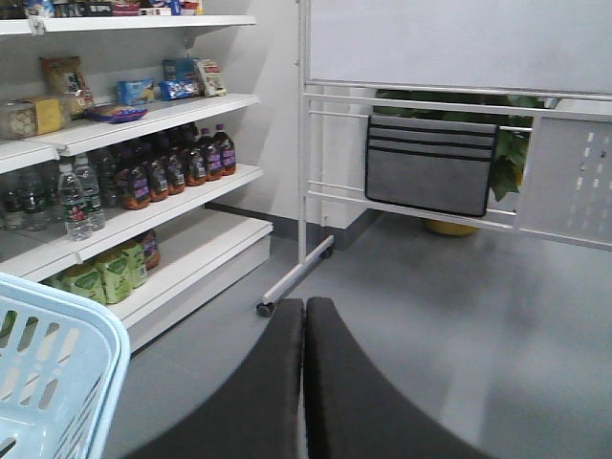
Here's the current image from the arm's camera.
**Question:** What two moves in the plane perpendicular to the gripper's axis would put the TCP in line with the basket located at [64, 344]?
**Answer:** In its own frame, the gripper should go toward the basket located at [64, 344] by 19.8 centimeters left and 17.4 centimeters down.

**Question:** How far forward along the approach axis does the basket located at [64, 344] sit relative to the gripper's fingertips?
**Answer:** Looking down the gripper's axis, the fingertips are behind the basket located at [64, 344] by 23.6 centimeters.

